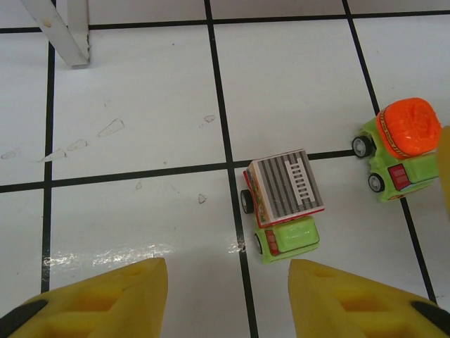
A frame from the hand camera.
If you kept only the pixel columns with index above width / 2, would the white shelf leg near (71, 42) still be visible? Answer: No
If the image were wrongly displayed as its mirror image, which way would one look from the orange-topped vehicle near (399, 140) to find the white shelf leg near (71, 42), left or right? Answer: Right
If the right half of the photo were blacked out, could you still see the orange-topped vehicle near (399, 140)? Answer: No
